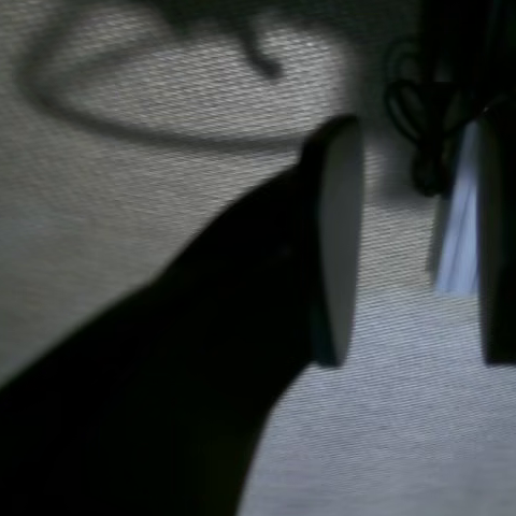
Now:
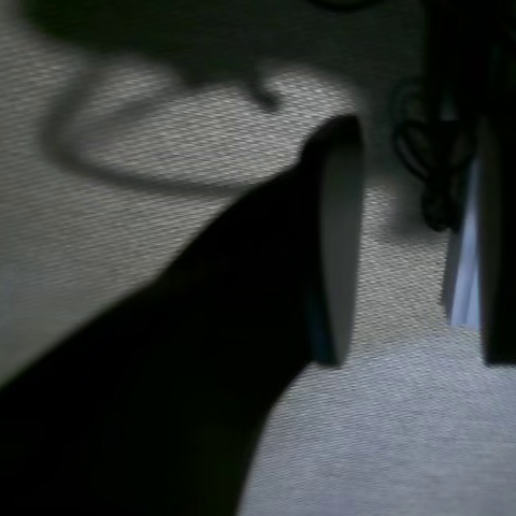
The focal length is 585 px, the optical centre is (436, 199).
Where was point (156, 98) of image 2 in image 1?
[140, 42]
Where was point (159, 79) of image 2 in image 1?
[144, 21]
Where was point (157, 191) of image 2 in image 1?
[139, 139]
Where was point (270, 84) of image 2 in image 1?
[260, 31]
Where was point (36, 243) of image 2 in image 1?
[12, 187]
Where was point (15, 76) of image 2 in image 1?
out of view
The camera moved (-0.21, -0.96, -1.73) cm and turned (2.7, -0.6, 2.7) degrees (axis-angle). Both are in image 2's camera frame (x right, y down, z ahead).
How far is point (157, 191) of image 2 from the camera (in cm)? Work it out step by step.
Same point in image 1: (139, 139)
Lens distortion: small
With the camera's turn undone = (139, 139) rotated by (-2.7, 0.6, -2.7) degrees = (146, 181)
Shift in x = 146 - 157 = -11 px
Pixels from centre = 146 - 436 = -290 px
Depth = (focal length × move right - pixels from centre × move ahead) / shift = (585 × (-0.21) - (-290) × (-1.73)) / (-11) = (-122.85 - 501.7) / (-11) = -624.55 / (-11) = 56.8 cm
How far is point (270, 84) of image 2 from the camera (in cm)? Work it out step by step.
Same point in image 1: (260, 31)
Lens distortion: small
With the camera's turn undone = (260, 31) rotated by (-2.7, 0.6, -2.7) degrees = (262, 69)
Shift in y = 69 - 84 = -15 px
Pixels from centre = 69 - 199 = -130 px
Depth = (focal length × move down - pixels from centre × move ahead) / shift = (585 × (-0.96) - (-130) × (-1.73)) / (-15) = (-561.6 - 224.9) / (-15) = -786.5 / (-15) = 52.4 cm
